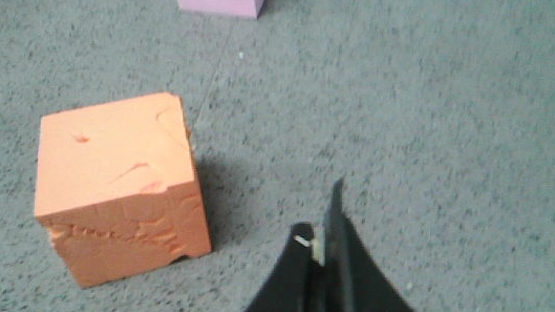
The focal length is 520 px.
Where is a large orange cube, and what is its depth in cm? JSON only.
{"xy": [120, 209], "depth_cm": 21.8}
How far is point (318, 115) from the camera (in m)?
0.332
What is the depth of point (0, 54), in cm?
37.2
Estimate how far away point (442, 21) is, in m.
0.407
